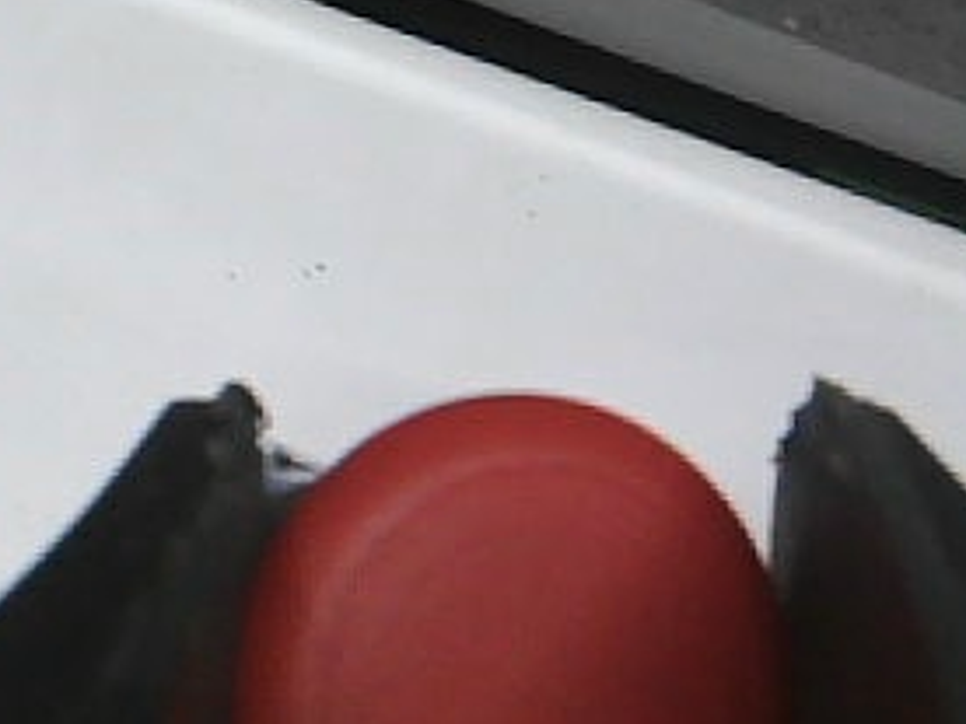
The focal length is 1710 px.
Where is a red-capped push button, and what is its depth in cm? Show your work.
Location: (516, 648)
Opposite edges: (239, 713), (782, 713)
Apparent span = 782 − 239 = 543 px
Physical span ≈ 3.4 cm
Depth = focal length × physical span / apparent span = 1710 × 3.4 / 543 = 10.7 cm
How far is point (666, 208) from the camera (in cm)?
41.4
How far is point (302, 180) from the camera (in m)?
0.38
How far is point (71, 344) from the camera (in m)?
0.35
